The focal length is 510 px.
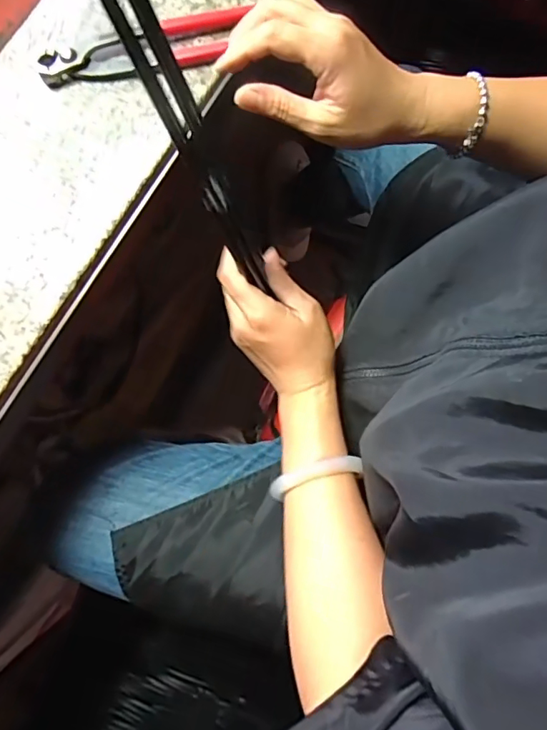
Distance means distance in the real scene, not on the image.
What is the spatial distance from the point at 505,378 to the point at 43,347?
0.909ft

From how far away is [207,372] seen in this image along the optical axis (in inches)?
40.21

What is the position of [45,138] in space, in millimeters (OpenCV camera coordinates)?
(-166, -165, 350)

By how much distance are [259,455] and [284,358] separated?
168 mm

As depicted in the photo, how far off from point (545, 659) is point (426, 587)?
71mm

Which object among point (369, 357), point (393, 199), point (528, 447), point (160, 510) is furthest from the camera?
point (393, 199)

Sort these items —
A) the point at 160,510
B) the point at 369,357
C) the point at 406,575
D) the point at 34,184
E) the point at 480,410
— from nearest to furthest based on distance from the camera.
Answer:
the point at 480,410
the point at 406,575
the point at 34,184
the point at 369,357
the point at 160,510

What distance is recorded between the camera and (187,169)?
2.645 feet

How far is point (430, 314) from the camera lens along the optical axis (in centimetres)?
35.2

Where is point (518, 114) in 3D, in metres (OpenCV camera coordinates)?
(0.162, -0.165, 0.314)

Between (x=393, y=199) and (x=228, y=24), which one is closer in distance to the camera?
(x=228, y=24)

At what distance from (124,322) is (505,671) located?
83.0 centimetres

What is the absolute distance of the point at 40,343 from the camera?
338 mm

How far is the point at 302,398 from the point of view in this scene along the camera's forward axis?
38.8 cm

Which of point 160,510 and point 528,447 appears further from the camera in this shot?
point 160,510

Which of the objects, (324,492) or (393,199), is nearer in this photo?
(324,492)

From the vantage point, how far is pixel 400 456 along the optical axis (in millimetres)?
270

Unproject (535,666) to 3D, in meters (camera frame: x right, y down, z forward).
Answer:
(0.079, 0.088, 0.173)

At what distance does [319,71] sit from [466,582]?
266 millimetres

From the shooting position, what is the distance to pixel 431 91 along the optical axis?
30.6 cm

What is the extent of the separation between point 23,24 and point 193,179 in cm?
47.2

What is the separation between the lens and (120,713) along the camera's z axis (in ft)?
3.082

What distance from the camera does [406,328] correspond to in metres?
0.377
